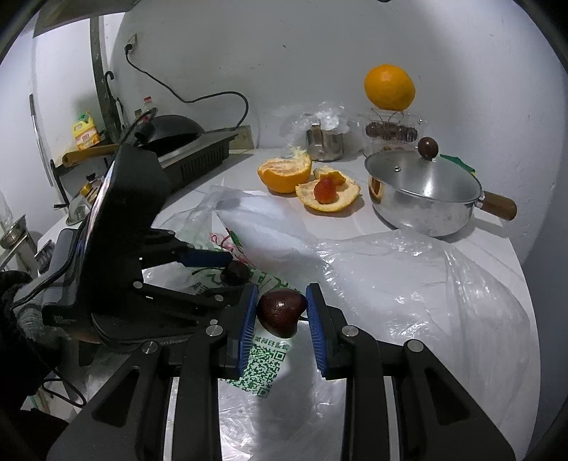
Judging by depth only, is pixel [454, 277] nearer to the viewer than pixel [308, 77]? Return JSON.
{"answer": true}
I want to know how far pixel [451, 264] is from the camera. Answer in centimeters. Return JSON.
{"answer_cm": 19.2}
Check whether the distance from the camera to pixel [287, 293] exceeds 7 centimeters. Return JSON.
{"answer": true}
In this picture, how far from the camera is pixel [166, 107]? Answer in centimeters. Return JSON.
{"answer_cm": 68.9}
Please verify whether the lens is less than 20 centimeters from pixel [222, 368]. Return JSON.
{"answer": true}
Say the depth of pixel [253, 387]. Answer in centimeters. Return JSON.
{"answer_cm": 13.3}
